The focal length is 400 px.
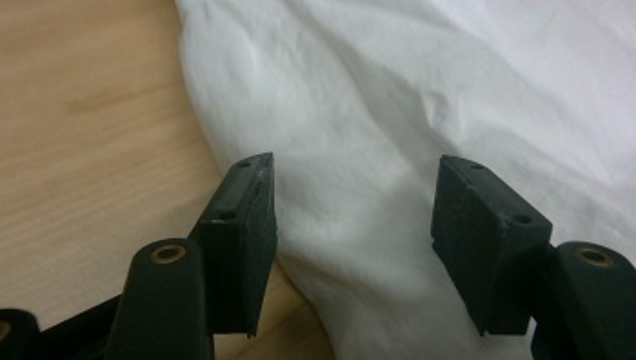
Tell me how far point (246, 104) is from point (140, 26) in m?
0.07

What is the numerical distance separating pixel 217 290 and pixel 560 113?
0.16 metres

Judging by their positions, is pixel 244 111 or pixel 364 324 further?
pixel 244 111

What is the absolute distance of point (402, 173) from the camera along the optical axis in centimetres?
13.4

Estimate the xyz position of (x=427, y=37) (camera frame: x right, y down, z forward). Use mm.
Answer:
(48, -62, 171)

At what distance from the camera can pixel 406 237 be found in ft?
0.37

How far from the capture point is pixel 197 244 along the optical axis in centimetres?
7.4

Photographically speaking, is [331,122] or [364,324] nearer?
[364,324]

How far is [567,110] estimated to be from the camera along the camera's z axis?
17.0 centimetres

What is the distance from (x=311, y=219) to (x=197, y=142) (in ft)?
0.17

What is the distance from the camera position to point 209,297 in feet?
0.25

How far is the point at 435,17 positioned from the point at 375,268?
0.13 metres

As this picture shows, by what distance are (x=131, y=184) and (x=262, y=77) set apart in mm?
62

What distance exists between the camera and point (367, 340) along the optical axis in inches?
3.66

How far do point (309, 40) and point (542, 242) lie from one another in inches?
4.92

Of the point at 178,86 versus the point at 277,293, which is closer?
the point at 277,293

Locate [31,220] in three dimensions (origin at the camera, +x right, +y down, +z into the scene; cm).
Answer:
(-9.0, 1.3, 12.4)

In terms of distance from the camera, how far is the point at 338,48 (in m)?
0.16

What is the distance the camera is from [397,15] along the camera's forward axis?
0.17 metres

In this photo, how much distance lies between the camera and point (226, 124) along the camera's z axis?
0.437 ft

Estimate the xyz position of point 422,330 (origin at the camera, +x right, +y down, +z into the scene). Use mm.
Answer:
(25, 35, 93)
